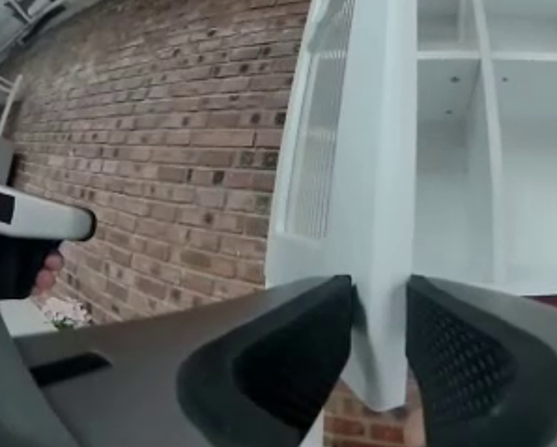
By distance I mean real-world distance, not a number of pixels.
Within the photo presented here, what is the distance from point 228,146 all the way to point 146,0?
1.163m

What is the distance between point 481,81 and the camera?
0.269m

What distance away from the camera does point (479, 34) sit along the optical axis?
25.7 centimetres

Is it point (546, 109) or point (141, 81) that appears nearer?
point (546, 109)

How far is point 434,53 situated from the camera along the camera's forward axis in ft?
0.954

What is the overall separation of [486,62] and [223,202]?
0.722 metres

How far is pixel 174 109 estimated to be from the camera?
97.0 centimetres

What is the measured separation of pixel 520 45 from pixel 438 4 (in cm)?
23.4

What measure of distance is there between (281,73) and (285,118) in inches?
6.14

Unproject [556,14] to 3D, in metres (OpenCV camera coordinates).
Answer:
(0.637, -0.479, 0.324)

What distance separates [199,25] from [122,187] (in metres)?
0.680

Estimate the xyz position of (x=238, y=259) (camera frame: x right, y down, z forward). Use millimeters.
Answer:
(-105, 93, 791)

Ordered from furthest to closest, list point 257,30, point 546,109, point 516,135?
point 257,30
point 516,135
point 546,109

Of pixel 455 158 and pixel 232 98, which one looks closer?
pixel 455 158

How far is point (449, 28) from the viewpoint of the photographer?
480 mm

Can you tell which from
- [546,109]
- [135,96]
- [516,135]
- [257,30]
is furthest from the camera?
[135,96]

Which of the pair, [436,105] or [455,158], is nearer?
[436,105]

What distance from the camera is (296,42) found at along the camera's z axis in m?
0.771

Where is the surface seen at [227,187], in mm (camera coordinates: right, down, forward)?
(-145, -95, 826)

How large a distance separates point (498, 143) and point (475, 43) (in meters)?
0.180

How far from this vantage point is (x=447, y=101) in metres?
0.399

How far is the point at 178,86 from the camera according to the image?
0.981 meters

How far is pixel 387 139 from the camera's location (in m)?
0.108
